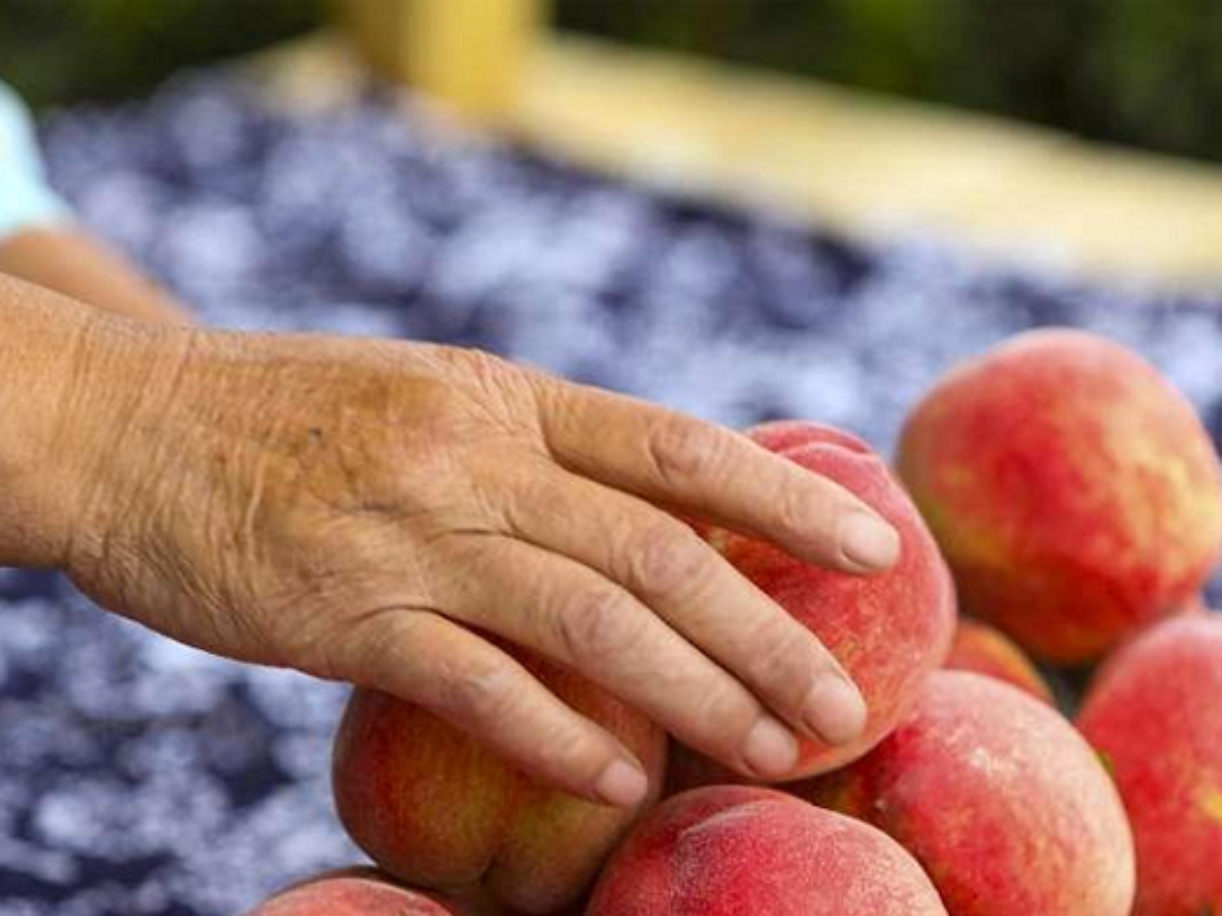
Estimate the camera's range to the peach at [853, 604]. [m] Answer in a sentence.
The camera is 0.784m from the peach at [853, 604].
